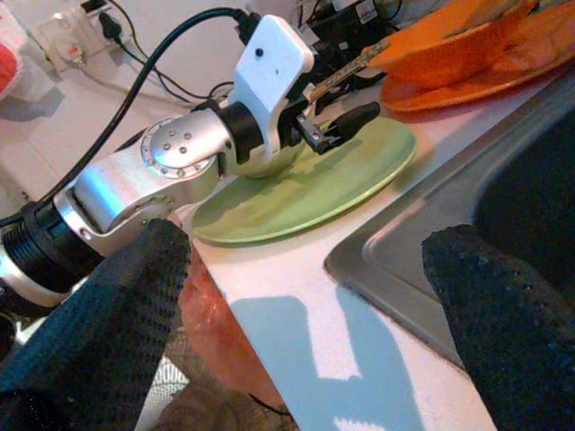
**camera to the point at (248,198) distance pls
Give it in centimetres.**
38.4

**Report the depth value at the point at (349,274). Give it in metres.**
0.217

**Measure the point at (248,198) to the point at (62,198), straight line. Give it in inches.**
7.2

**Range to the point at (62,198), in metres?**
0.237

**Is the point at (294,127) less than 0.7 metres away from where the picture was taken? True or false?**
true

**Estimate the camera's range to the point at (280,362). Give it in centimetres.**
19.7

